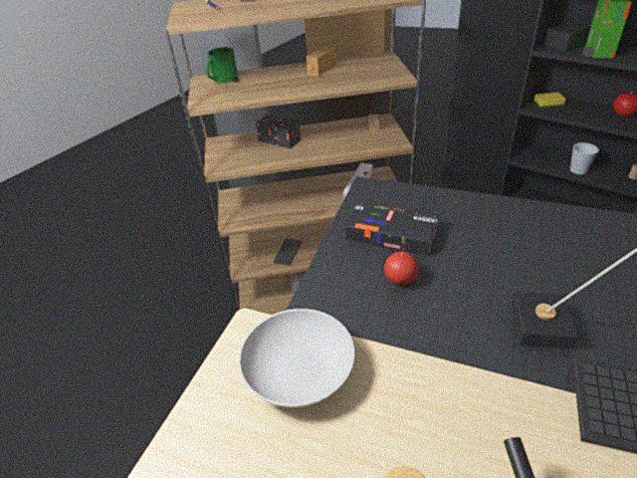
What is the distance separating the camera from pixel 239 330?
2.747 feet

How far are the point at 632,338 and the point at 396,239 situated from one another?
1.391 feet

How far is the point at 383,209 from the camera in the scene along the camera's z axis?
40.04 inches

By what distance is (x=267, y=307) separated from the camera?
1.970 meters

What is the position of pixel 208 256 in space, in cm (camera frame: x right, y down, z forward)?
(-51.4, 8.1, 225.6)

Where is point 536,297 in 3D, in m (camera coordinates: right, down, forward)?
(0.367, 0.098, 0.810)

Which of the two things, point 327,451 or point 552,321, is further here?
point 552,321

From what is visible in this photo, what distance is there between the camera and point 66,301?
82.35 inches

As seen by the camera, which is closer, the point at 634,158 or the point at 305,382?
the point at 305,382

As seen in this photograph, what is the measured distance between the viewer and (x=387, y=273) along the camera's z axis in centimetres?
87.9

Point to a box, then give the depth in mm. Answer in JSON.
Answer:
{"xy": [392, 227], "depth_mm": 969}

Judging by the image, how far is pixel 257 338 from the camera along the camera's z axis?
30.84 inches

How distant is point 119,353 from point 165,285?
36.9 centimetres

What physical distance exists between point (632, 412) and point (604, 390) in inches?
1.60

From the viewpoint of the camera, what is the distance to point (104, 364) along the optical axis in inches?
71.57

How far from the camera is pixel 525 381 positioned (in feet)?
2.375

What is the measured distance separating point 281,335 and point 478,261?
16.12 inches

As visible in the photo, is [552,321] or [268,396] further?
[552,321]

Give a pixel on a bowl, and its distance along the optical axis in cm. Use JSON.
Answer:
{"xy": [296, 358], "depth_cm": 78.0}
